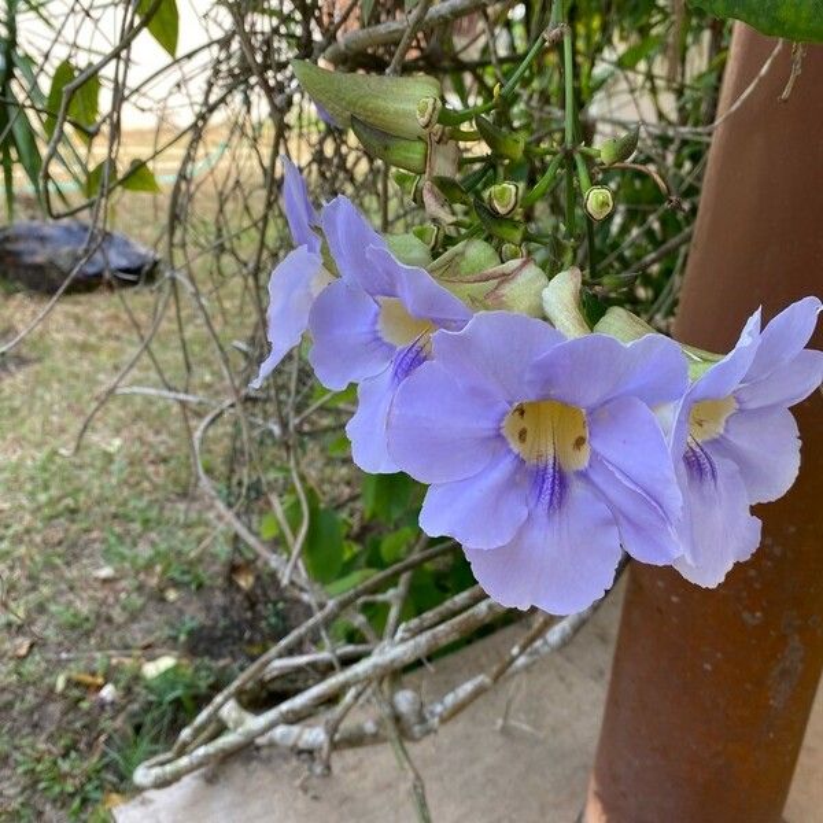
- Teleop here, how wide is the purple flower @ (542, 454) so I can set the jaws in mm?
- Width-wise, the purple flower @ (542, 454) comes in at 72 millimetres.
- Give the true size of the flower petal @ (635, 479) along its longest axis. Measure in mm.
- Based on the photo, the length of the flower petal @ (635, 479) is estimated at 38 millimetres.
- Can you tell how far the flower petal @ (635, 479) is from the camera in mm?
- By my estimate, the flower petal @ (635, 479) is 316 millimetres from the camera.
- Next: overall length of the flower center @ (549, 434). Measure in mm.
- The overall length of the flower center @ (549, 434) works out to 22 millimetres.
